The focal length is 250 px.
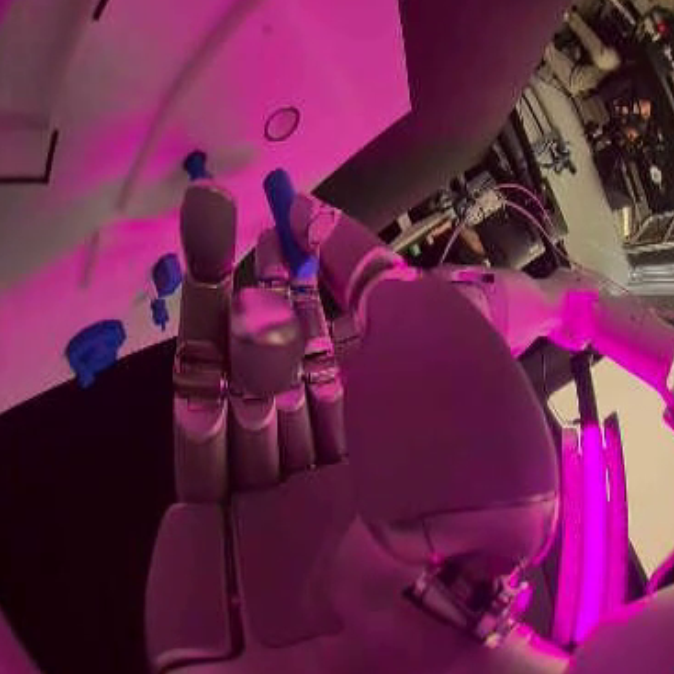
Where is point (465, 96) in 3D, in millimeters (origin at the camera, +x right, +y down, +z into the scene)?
(139, -213, 198)

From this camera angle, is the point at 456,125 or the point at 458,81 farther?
the point at 456,125

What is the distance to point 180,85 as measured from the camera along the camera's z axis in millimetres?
68

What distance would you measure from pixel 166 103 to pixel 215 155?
44 millimetres

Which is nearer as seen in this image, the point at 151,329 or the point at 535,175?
the point at 151,329

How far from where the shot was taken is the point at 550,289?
0.330 m

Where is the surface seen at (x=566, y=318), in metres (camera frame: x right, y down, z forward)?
(0.408, -0.020, 0.323)

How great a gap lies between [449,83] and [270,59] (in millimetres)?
180

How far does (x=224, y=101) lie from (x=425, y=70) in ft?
0.498

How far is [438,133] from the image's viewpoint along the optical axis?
10.04 inches

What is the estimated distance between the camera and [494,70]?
0.165 m

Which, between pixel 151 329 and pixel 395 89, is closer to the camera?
pixel 395 89

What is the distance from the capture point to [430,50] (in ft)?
0.394

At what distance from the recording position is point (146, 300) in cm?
19.5

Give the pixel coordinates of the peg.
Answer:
(283, 215)

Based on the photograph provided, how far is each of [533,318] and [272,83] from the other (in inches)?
16.29

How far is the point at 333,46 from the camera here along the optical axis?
9.2 centimetres

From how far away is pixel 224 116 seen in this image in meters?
0.096
